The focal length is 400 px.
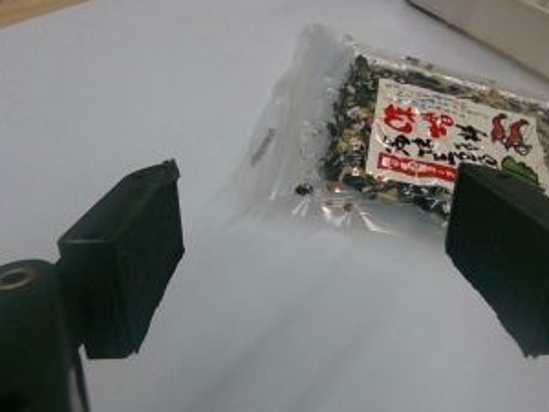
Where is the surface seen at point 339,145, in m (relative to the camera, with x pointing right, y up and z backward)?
(0.042, 0.038, -0.251)

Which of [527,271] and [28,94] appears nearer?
[527,271]

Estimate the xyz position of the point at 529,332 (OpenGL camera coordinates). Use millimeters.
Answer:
(52, -26, -77)

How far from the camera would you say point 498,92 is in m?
0.304

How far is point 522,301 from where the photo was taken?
0.079 m

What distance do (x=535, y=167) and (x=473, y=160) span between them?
0.146ft

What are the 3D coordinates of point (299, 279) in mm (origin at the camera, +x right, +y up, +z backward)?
(13, -38, -209)

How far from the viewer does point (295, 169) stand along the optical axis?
23.8 cm

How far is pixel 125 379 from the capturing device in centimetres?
17.3

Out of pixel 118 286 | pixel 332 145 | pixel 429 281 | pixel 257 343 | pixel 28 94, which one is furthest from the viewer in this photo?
pixel 28 94

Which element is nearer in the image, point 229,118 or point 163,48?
point 229,118

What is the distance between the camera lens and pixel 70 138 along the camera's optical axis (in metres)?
0.252

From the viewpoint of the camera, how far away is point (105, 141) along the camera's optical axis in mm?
253

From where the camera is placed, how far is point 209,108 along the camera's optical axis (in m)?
0.279

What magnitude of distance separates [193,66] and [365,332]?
0.749ft

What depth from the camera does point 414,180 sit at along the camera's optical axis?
235 millimetres

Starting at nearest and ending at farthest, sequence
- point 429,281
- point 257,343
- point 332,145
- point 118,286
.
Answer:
1. point 118,286
2. point 257,343
3. point 429,281
4. point 332,145

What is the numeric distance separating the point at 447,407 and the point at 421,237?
9.1 cm

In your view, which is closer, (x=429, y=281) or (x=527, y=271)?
(x=527, y=271)

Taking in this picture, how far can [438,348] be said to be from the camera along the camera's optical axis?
19.3cm

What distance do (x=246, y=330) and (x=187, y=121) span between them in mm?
148

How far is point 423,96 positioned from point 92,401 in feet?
0.900

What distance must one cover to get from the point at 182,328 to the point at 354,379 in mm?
83
